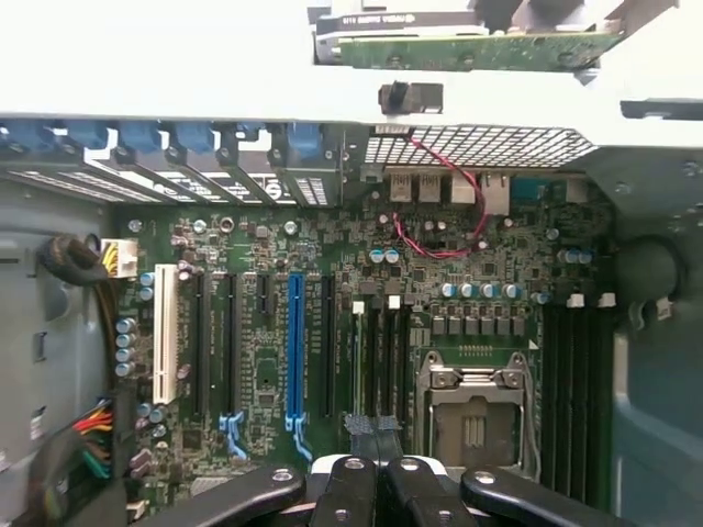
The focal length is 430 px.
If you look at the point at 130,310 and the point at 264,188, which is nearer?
the point at 264,188

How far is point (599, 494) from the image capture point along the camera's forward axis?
0.922 feet

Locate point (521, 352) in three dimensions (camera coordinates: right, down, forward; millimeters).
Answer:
(112, 56, 283)

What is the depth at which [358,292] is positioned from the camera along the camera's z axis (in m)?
0.282

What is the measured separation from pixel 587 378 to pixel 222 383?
0.240 m

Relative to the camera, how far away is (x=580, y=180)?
0.262 meters

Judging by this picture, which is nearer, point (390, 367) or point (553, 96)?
point (553, 96)

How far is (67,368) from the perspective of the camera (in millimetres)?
242

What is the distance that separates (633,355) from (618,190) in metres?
0.116

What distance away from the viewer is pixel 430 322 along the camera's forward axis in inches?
11.13

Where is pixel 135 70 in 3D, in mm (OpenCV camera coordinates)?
(-65, -59, 129)

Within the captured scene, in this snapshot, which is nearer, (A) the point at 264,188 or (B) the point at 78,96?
(B) the point at 78,96

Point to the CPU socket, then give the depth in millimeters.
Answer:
[473, 407], 280 millimeters

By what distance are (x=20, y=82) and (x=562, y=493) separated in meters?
0.348

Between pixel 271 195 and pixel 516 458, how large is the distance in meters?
0.228

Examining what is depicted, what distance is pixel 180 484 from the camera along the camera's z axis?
27.9cm

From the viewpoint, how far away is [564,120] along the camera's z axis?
13.3 centimetres

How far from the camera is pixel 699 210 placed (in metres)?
0.201
